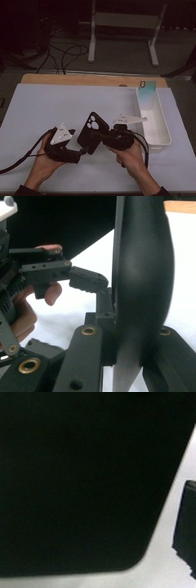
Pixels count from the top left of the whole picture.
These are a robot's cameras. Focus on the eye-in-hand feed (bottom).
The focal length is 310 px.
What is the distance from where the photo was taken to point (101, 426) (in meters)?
0.102

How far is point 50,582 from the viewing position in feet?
0.660

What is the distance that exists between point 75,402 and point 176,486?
8.08 inches

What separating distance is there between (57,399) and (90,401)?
0.010 m

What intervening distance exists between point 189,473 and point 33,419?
0.227 m

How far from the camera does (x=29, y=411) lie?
91mm

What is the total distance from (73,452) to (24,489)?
22 mm

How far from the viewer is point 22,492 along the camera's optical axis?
10.8 cm

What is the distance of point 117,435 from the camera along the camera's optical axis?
106 mm

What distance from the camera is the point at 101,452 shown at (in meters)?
0.108

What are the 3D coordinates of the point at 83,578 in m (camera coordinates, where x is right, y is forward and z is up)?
(-0.011, 0.209, -0.059)

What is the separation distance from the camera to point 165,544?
243 millimetres

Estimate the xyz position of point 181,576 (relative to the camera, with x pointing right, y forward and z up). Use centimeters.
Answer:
(5.5, 22.9, -5.9)

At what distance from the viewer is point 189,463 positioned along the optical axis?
1.004 ft

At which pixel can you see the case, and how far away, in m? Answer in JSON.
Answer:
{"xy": [74, 445], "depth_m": 0.102}
